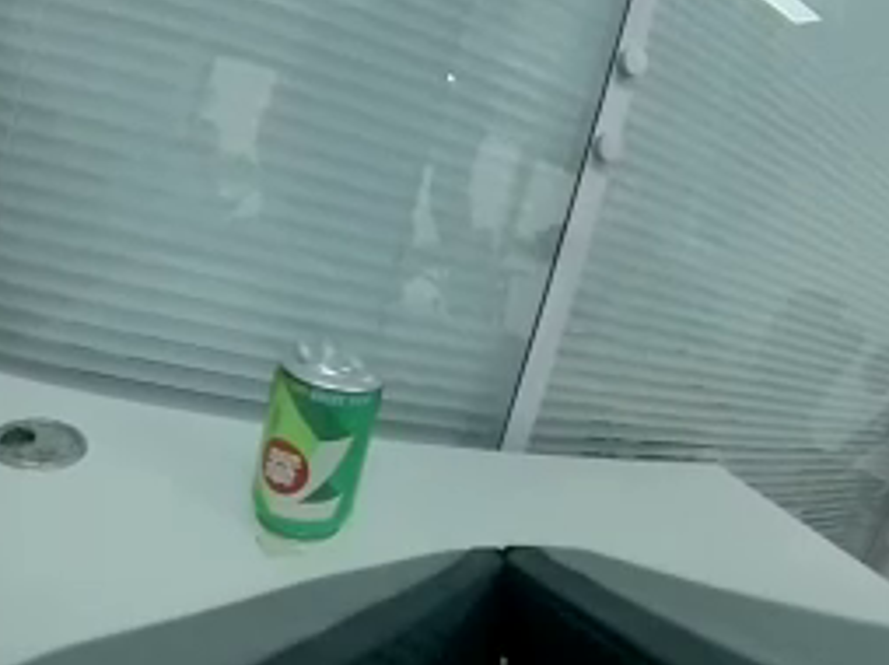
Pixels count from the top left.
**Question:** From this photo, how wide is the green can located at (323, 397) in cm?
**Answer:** 6.0

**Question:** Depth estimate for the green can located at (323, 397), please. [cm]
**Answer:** 27.5

